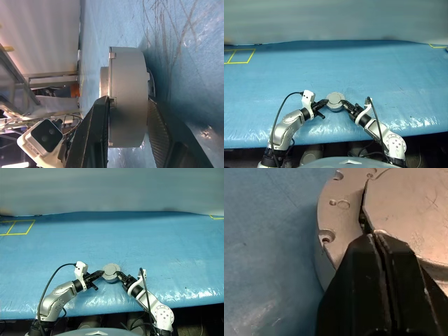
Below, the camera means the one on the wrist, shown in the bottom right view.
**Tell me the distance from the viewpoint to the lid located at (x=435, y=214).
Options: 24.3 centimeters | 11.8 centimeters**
11.8 centimeters

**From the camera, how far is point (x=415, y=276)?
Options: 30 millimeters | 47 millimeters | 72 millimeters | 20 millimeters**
72 millimeters

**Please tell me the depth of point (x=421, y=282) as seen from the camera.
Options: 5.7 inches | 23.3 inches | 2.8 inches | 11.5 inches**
2.8 inches

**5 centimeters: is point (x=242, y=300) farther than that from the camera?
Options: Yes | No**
Yes

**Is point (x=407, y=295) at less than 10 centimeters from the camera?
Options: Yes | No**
Yes

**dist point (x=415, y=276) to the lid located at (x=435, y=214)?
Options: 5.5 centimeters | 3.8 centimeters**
5.5 centimeters

